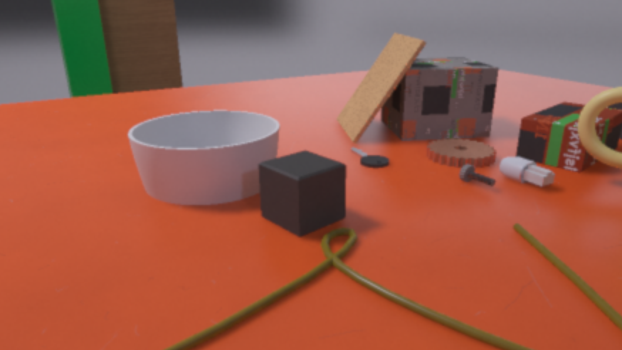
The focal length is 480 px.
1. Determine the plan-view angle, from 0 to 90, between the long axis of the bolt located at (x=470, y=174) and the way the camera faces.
About 34°.
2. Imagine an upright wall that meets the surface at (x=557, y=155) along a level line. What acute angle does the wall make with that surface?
About 0°.
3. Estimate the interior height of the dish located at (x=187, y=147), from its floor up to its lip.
About 3.1 centimetres.
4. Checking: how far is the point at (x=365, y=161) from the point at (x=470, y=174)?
About 7.8 centimetres.
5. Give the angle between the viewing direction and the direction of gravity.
About 69°.
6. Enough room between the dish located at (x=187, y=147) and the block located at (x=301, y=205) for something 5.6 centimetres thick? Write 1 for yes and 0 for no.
0
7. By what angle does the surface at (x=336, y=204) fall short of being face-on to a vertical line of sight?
About 90°.
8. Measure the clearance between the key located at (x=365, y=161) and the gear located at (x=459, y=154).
About 3.3 centimetres.
